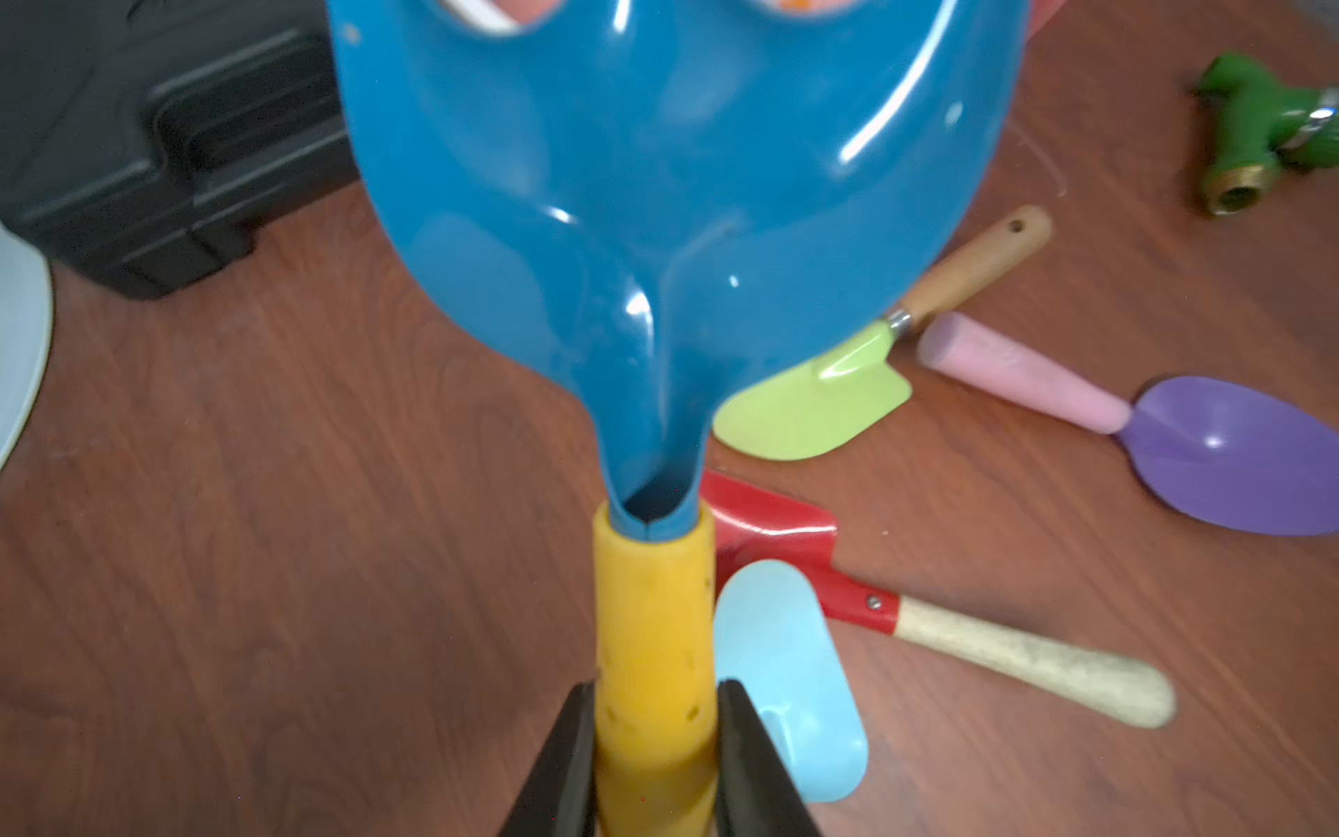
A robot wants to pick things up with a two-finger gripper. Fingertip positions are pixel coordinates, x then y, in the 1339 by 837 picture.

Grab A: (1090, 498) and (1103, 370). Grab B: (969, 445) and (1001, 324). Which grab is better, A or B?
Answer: B

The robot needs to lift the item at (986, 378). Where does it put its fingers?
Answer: [[978, 446], [1014, 331]]

